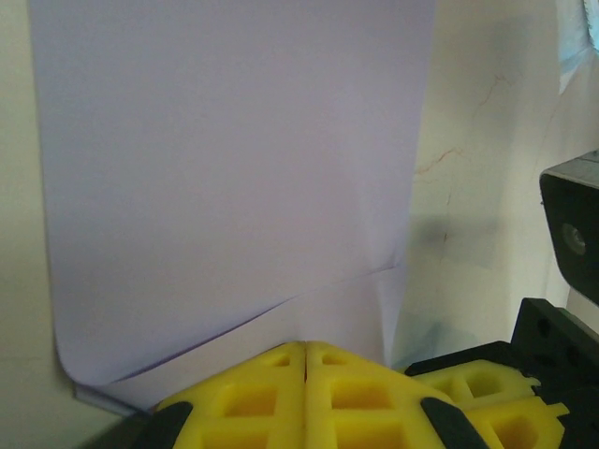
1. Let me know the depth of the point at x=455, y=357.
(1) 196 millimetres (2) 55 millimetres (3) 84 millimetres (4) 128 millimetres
4
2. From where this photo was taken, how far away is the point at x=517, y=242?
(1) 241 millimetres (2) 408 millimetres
1
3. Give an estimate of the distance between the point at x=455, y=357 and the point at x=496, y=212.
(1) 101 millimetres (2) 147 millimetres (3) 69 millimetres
1
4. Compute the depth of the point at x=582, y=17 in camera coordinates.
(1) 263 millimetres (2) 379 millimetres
1
